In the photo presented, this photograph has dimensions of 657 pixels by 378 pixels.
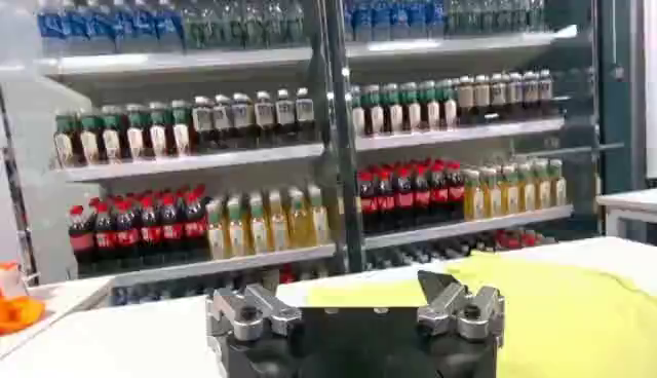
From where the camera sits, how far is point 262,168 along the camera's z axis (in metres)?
1.454

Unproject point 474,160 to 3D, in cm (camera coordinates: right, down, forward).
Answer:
(70.5, -15.9, 163.9)

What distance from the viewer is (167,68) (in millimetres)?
1117

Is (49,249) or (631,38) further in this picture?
(631,38)

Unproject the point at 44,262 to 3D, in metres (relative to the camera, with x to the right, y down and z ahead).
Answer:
(-1.118, 0.271, 1.319)

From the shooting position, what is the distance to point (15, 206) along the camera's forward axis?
0.972m

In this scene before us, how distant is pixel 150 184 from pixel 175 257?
41.1 centimetres

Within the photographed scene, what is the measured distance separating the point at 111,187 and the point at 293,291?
1.120 m

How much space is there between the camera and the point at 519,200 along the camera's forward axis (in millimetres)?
1352

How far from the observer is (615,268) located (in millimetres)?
613

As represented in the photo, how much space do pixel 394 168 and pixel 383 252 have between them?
0.358 metres

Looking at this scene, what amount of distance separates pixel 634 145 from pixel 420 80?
1614mm

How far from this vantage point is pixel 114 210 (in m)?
1.125

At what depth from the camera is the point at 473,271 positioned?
0.664 metres

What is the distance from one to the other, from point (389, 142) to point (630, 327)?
902 mm

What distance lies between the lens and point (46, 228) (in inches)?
52.89

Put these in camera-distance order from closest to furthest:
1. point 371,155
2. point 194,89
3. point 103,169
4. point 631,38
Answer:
point 103,169 < point 194,89 < point 371,155 < point 631,38

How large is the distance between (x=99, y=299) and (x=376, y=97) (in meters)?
1.061

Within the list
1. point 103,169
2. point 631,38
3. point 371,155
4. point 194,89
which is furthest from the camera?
point 631,38

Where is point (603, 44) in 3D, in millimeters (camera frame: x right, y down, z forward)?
(1768, -961, 2174)

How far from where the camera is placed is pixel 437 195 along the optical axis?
1287 mm

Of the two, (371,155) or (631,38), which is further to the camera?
(631,38)

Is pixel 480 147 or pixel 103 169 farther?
pixel 480 147
